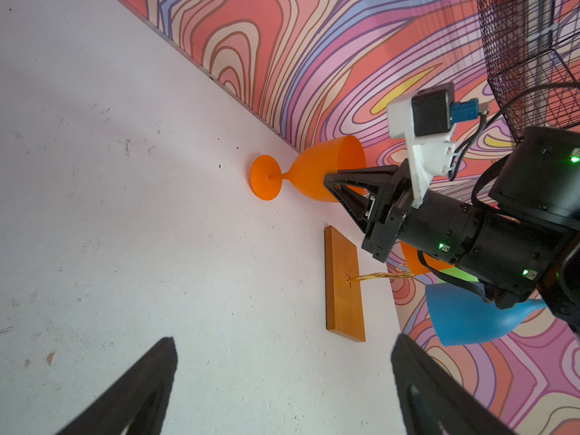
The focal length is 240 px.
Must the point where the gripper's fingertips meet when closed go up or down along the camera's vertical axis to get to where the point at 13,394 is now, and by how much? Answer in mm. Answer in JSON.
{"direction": "down", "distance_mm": 66}

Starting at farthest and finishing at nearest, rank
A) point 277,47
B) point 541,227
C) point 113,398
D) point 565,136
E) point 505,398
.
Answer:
point 505,398 > point 277,47 > point 541,227 > point 565,136 > point 113,398

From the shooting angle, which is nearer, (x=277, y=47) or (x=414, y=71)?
(x=277, y=47)

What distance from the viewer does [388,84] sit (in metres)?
0.515

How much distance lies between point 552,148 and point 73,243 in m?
0.392

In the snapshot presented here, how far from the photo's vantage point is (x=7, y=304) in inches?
6.78

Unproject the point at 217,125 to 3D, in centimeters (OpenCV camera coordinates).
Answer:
(-12.4, -14.5, 40.5)

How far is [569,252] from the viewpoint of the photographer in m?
0.196

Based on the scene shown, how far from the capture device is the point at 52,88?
0.770 ft

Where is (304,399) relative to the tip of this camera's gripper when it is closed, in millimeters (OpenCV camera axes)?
(25, 206, 275)

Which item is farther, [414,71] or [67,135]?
[414,71]

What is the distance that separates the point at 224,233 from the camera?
348mm

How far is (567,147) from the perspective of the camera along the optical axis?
0.178m

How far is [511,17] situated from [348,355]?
2.039 ft

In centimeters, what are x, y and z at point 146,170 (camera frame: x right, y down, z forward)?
(-17.3, -5.3, 28.6)

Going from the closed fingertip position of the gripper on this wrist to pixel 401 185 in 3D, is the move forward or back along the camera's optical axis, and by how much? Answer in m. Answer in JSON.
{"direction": "forward", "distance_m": 0.150}

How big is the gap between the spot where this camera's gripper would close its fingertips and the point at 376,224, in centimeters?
18.0

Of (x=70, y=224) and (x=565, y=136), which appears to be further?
(x=70, y=224)

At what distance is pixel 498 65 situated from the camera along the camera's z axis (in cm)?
47.7

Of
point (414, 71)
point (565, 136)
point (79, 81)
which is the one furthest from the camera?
point (414, 71)

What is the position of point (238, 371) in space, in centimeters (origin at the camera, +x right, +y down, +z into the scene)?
(-6.4, 17.7, 30.0)

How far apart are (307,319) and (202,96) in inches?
15.82

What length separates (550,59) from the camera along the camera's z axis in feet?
1.438

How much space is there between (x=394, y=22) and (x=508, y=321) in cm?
46.0

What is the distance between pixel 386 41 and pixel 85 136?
0.489m

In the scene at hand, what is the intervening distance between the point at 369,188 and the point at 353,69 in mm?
332

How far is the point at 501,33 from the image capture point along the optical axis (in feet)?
1.440
